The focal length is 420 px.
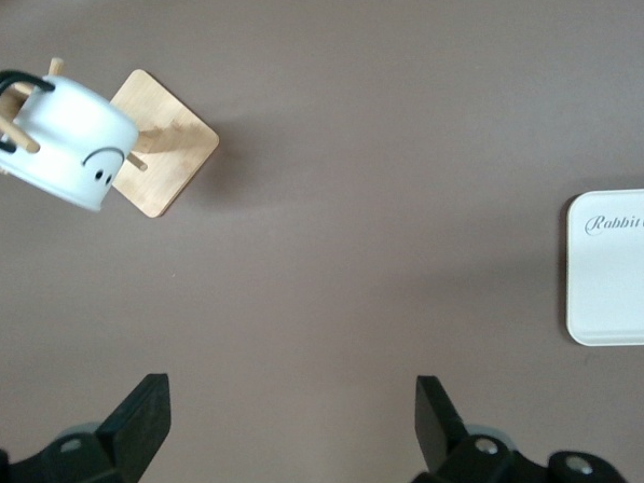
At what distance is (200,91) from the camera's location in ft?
1.994

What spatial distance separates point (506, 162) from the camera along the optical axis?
0.590m

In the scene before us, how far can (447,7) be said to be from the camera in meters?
0.575

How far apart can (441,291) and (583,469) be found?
53.2cm

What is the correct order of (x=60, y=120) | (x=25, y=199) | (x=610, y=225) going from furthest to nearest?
(x=25, y=199) > (x=610, y=225) > (x=60, y=120)

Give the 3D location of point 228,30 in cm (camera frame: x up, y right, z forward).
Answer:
(30.4, -13.5, 59.7)

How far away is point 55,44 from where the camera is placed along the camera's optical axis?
0.615 meters

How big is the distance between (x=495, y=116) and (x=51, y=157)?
0.537m

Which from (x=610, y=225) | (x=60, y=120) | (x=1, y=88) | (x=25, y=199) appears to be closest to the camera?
(x=1, y=88)

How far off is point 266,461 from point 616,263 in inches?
23.61

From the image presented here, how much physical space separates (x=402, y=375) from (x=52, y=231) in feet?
1.915

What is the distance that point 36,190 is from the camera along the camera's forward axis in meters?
0.639

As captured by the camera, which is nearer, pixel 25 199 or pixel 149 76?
pixel 149 76

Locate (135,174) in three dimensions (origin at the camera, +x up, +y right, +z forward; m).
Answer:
(0.100, -0.277, 0.616)

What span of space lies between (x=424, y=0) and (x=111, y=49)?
458 millimetres

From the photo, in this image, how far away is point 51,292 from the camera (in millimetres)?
652

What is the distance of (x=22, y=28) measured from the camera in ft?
2.020

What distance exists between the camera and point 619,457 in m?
0.620

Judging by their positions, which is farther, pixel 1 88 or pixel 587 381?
pixel 587 381

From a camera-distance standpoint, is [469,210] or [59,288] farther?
[59,288]

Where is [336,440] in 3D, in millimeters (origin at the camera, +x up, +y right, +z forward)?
(-308, 22, 646)

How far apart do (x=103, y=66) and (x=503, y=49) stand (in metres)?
0.578

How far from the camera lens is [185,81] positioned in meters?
0.608
